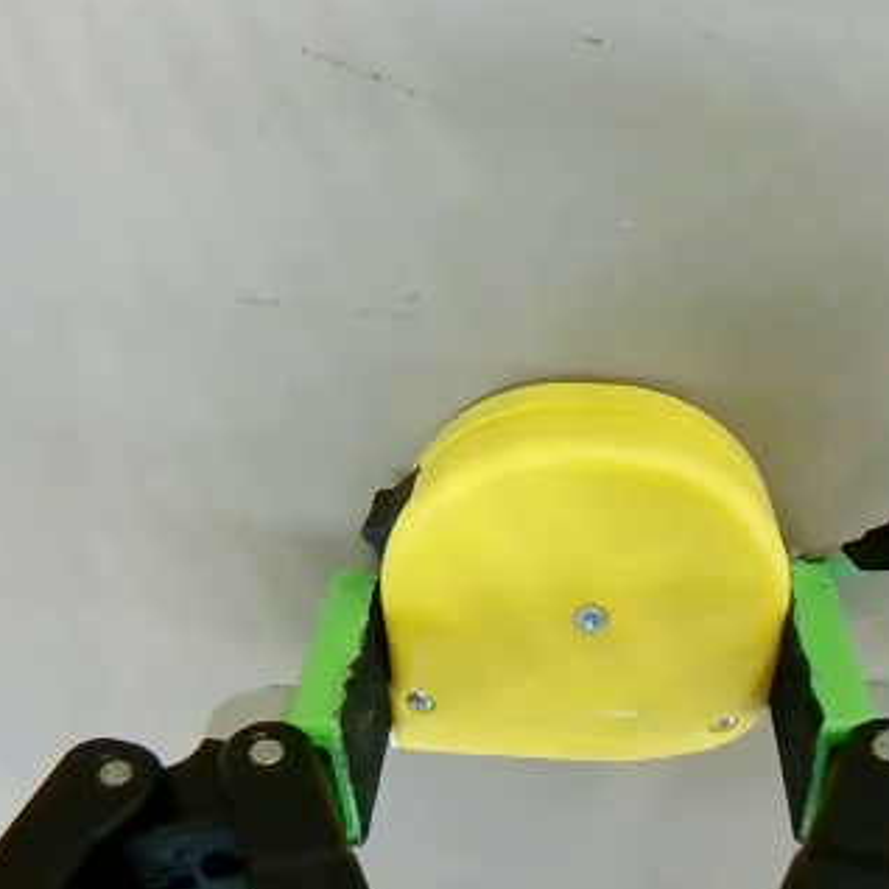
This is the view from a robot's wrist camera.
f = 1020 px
What width must the gripper clear to close on the small rounded yellow tape measure near column 585, row 557?
(a) 0.078 meters
(b) 0.021 meters
(c) 0.051 meters
(d) 0.033 meters
c
Distance of the small rounded yellow tape measure near column 585, row 557 from the lens?
(a) 0.123 meters
(b) 0.061 meters
a
